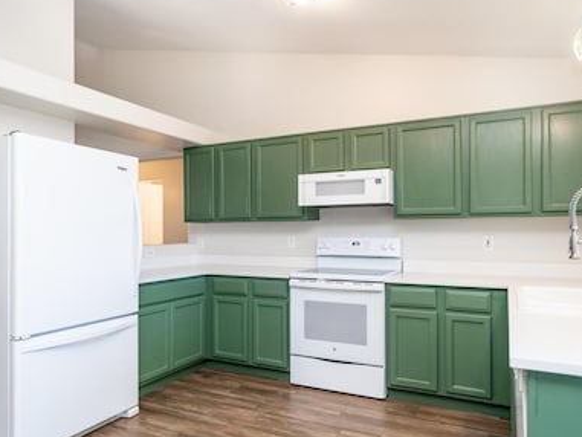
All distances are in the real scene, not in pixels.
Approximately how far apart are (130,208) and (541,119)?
9.11ft

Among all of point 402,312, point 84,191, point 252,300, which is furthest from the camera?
point 252,300

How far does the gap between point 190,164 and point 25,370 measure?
97.8 inches

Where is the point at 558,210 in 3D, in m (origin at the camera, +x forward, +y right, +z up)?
(2.90, 1.78, 0.05)

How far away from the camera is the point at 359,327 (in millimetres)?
3137

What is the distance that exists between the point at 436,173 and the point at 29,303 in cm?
271

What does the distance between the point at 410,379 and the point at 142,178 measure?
5199 mm

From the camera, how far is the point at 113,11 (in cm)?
364

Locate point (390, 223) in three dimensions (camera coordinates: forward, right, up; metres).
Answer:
(3.68, 0.84, -0.05)

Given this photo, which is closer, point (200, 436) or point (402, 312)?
point (200, 436)

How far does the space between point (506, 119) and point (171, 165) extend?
16.0 feet

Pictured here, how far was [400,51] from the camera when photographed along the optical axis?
142 inches

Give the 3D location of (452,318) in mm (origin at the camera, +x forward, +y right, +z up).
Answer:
(2872, 1070, -660)

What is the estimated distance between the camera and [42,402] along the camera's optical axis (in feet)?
7.42

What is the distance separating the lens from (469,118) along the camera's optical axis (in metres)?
3.14

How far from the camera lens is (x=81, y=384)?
8.12 feet

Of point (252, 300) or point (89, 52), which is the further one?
point (89, 52)

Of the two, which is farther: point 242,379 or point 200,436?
point 242,379

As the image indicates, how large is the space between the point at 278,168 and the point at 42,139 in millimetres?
1943

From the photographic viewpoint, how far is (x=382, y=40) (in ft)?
11.3

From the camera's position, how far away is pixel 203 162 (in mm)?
4213

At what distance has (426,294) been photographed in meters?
2.96

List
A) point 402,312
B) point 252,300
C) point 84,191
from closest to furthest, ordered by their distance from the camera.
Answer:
point 84,191 → point 402,312 → point 252,300
